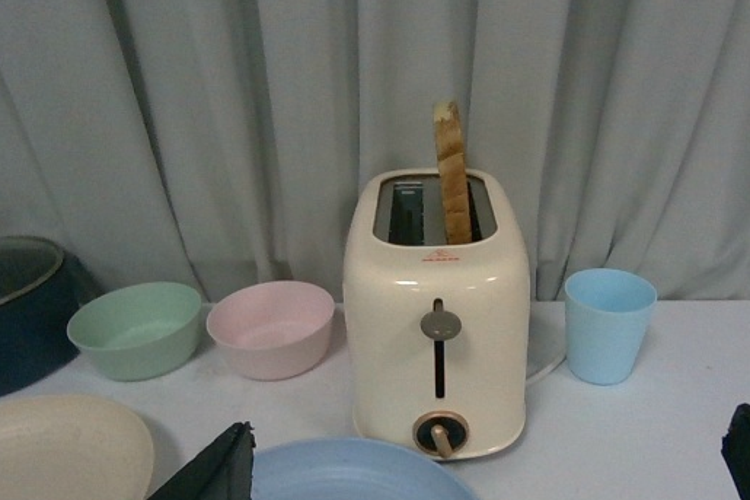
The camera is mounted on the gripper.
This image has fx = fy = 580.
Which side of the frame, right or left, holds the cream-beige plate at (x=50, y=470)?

Left

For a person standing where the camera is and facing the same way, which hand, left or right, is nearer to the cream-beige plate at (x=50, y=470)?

Left

